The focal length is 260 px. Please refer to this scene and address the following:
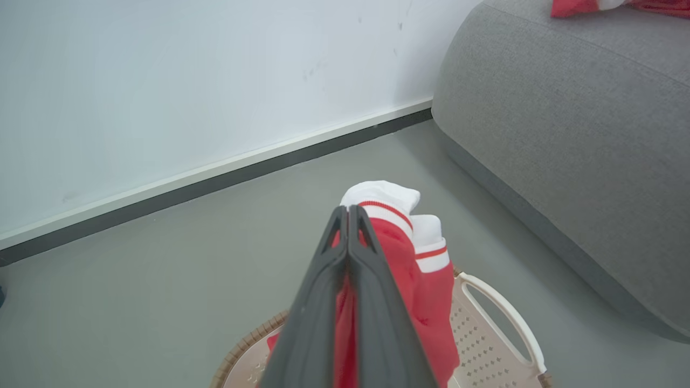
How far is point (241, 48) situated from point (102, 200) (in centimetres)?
38.3

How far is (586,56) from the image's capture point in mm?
297

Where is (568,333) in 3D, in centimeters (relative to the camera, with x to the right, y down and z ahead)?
(34.5, 20.1, 38.7)

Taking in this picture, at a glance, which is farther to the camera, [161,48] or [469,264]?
[469,264]

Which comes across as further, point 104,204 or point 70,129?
point 104,204

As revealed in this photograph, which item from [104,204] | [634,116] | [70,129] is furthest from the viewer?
[104,204]

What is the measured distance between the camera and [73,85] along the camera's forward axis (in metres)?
0.343

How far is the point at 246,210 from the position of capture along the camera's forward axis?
0.541 m

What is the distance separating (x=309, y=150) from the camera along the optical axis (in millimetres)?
618

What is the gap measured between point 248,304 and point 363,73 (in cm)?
49.6

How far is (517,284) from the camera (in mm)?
441

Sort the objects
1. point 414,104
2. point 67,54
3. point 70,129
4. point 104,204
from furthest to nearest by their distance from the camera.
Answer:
1. point 414,104
2. point 104,204
3. point 70,129
4. point 67,54

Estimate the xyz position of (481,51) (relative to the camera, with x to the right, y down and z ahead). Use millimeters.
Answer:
(212, -241, 401)

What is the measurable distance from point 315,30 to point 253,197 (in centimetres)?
34.1

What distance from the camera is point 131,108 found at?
1.308ft

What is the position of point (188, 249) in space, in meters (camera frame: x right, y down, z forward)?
(-0.296, 0.084, 0.487)

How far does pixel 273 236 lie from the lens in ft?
1.655

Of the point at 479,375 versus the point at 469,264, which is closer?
the point at 479,375

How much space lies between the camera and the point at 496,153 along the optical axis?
0.437 meters

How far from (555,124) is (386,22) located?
348 mm

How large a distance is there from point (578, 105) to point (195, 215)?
654 mm

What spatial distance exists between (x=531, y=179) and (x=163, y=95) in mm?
595

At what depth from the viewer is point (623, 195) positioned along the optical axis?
29.5 cm
